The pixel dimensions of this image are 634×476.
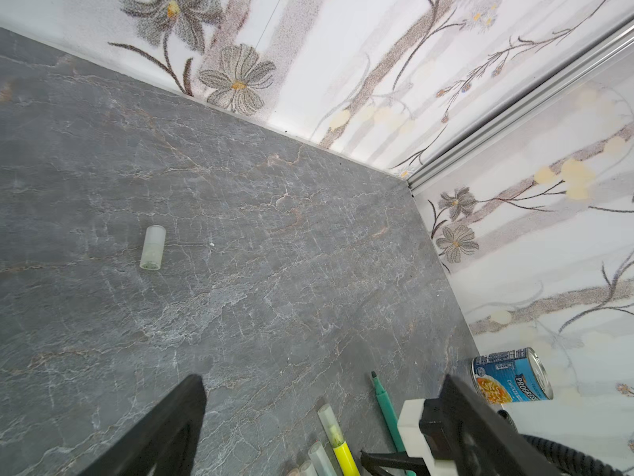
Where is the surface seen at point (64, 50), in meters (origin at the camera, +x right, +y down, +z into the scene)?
(-0.266, -0.185, 0.287)

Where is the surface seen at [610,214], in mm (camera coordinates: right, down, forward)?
(605, -46, 527)

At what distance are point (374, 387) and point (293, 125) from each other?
0.425 m

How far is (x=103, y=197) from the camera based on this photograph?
0.241 metres

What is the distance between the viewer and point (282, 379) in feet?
0.915

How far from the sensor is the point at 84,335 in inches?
7.75

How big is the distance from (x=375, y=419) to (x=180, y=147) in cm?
39.0

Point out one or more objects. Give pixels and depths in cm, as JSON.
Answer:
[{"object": "green pen", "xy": [387, 411], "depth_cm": 34.0}, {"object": "blue soup can", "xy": [513, 377], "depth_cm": 48.6}]

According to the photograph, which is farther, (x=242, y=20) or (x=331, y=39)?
(x=331, y=39)

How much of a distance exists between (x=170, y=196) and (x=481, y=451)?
30.3 centimetres

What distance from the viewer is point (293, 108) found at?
0.463 meters

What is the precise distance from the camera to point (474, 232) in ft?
2.321

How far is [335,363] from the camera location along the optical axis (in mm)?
330

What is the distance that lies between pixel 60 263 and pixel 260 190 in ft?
0.707

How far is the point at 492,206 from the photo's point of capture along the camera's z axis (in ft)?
2.224

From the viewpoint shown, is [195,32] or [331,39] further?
[331,39]

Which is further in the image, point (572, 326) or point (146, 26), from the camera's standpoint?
point (572, 326)

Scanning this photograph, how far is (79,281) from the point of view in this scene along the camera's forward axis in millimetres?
208
